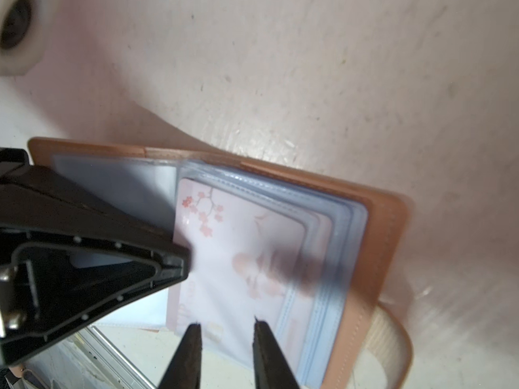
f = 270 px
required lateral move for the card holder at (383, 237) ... right
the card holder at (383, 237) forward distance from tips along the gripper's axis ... 0.5 in
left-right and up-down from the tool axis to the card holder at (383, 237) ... 2.0 in right, 1.3 in up
